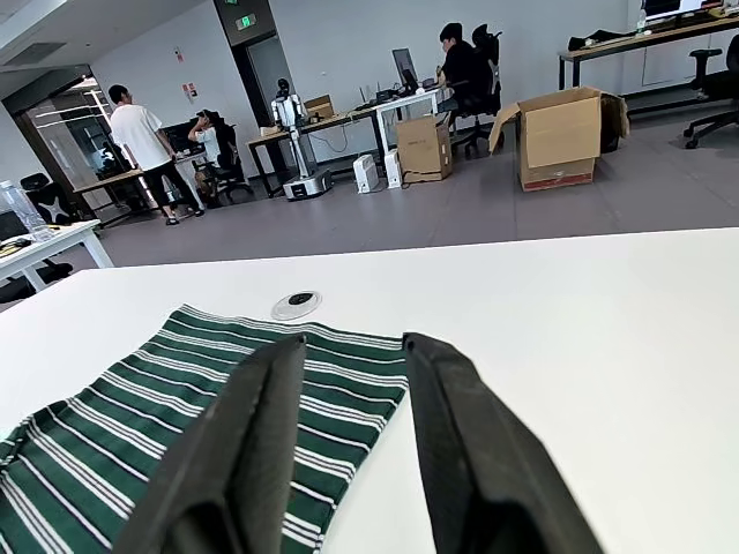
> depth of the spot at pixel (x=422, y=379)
Approximately 80 millimetres.
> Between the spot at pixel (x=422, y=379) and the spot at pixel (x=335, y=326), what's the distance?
~287 millimetres
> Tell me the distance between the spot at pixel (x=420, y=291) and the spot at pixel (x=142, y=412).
Around 289 millimetres.
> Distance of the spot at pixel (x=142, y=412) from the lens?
Roughly 313 millimetres from the viewpoint.
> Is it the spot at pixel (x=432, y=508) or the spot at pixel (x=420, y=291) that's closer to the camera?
The spot at pixel (x=432, y=508) is closer.
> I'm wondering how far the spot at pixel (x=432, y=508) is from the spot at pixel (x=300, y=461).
179 millimetres or so.
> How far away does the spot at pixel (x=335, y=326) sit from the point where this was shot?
It's about 363 millimetres away.
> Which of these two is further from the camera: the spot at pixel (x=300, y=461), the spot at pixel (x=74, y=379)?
My answer is the spot at pixel (x=74, y=379).
